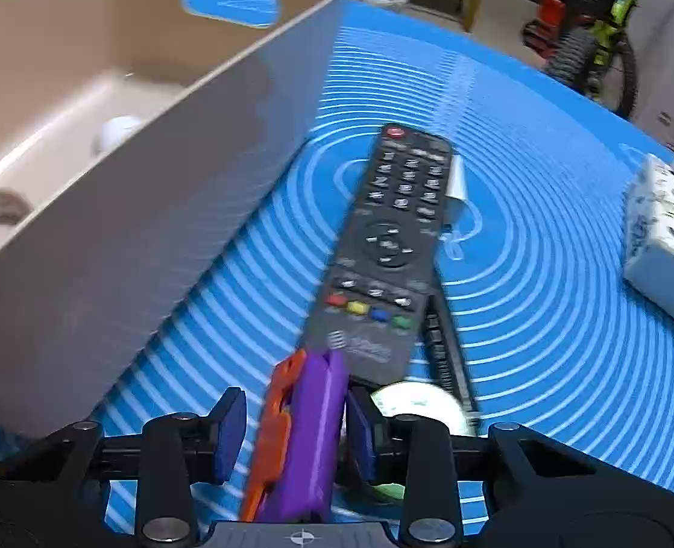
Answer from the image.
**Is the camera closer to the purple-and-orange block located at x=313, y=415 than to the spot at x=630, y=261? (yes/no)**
yes

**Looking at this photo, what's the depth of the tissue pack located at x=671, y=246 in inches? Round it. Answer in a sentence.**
The camera sees the tissue pack located at x=671, y=246 at a depth of 10 inches.

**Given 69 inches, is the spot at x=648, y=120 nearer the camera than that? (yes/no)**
yes

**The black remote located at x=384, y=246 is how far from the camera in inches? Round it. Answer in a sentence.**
The z-distance from the camera to the black remote located at x=384, y=246 is 9 inches.

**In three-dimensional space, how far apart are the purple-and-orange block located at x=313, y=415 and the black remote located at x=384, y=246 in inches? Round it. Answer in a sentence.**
The actual distance between the purple-and-orange block located at x=313, y=415 and the black remote located at x=384, y=246 is close to 4 inches.

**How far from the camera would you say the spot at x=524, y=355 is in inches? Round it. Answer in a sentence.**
Judging by eye, the spot at x=524, y=355 is 9 inches from the camera.

